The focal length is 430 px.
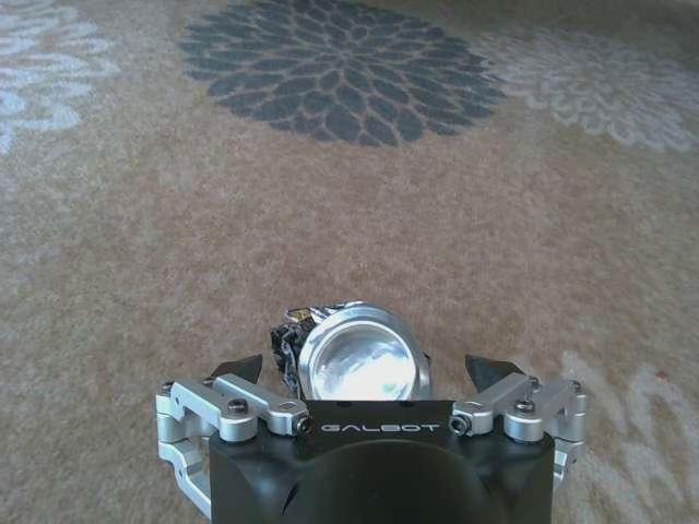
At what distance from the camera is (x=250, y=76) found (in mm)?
448

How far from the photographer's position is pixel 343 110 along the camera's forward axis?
1.404ft

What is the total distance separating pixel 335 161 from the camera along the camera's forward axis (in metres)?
0.373

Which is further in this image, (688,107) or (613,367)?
(688,107)

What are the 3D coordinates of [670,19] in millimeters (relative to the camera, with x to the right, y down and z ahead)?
(589, -447, 767)

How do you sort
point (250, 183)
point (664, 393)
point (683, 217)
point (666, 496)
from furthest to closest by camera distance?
1. point (683, 217)
2. point (250, 183)
3. point (664, 393)
4. point (666, 496)

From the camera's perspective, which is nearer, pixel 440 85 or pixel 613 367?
pixel 613 367

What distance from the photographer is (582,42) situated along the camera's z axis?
638 mm

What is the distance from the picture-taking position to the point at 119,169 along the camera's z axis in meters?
0.329

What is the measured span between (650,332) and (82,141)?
0.452m

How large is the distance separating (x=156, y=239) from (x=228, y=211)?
0.055 metres

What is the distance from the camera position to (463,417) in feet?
0.397

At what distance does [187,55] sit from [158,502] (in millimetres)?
442

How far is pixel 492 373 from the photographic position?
0.553 feet

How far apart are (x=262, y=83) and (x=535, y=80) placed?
0.338 metres

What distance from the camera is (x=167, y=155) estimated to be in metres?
0.348

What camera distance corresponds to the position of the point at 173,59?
45.2 cm

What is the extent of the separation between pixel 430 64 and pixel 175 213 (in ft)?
1.242

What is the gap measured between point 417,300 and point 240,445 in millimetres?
187

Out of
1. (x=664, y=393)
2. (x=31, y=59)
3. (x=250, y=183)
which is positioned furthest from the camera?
(x=31, y=59)

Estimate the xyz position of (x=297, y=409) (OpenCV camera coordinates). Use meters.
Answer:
(-0.013, 0.041, 0.122)

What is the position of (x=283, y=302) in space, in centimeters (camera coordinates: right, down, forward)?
(-3.8, 2.3, 26.8)

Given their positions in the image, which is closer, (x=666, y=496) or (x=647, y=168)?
(x=666, y=496)
